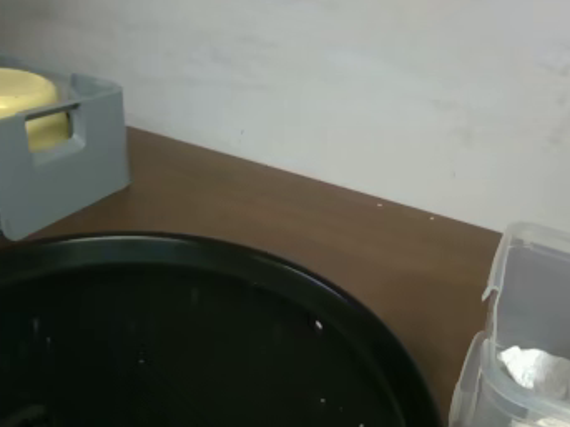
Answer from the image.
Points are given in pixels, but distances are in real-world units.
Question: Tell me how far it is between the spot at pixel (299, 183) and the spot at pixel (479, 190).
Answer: 0.207 metres

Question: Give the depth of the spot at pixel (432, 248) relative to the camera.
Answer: 0.542 metres

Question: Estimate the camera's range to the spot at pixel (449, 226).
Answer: 0.592 metres

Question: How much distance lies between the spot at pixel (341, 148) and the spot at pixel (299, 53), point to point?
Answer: 0.117 metres

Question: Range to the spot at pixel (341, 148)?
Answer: 0.640 metres

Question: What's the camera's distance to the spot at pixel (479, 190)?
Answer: 0.591 metres

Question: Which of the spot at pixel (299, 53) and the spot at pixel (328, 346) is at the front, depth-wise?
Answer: the spot at pixel (328, 346)

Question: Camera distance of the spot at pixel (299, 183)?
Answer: 0.652 metres

